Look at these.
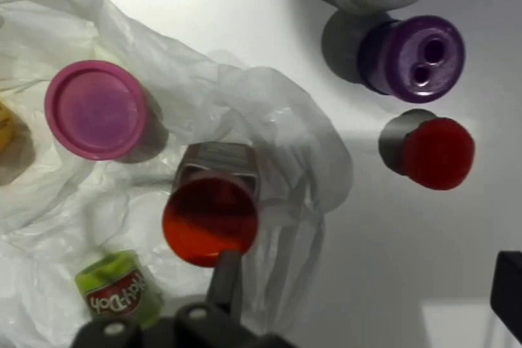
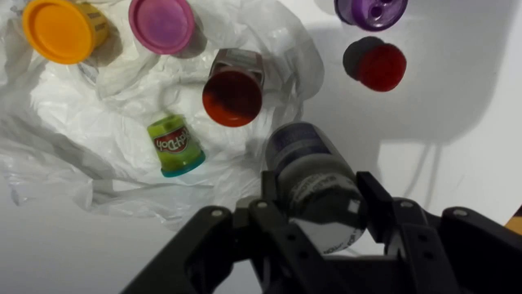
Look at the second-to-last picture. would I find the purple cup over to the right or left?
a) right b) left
a) right
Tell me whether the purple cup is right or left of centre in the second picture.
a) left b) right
a) left
